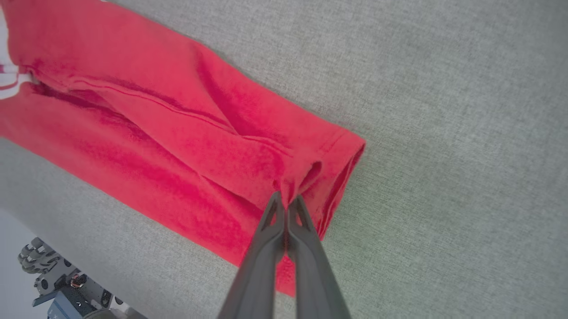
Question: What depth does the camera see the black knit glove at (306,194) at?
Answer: No black knit glove in this image

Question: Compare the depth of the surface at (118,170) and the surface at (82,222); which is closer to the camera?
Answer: The surface at (118,170)

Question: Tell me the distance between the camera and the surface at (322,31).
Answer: About 5.9 inches

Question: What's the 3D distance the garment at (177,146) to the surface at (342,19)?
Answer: About 5.6 inches

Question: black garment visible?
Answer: No

